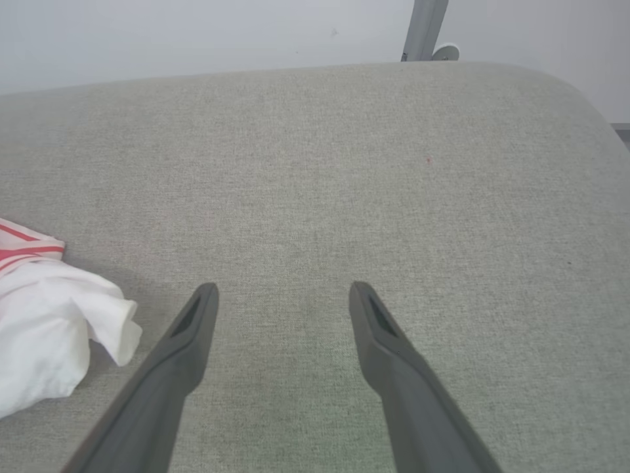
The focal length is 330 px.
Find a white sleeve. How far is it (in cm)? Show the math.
Position in the image: (54, 306)
Edges: (15, 269), (61, 396)
Apparent span = √((61 − 15)² + (396 − 269)²) = 135 px
Physical span ≈ 6.9 cm
Depth = focal length × physical span ÷ apparent span = 330 × 6.9 ÷ 135 = 16.9 cm
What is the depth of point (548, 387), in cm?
16.9
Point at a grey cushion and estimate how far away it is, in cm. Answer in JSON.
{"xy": [438, 181], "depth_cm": 23.9}
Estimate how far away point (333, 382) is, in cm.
17.4
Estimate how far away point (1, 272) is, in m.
0.167
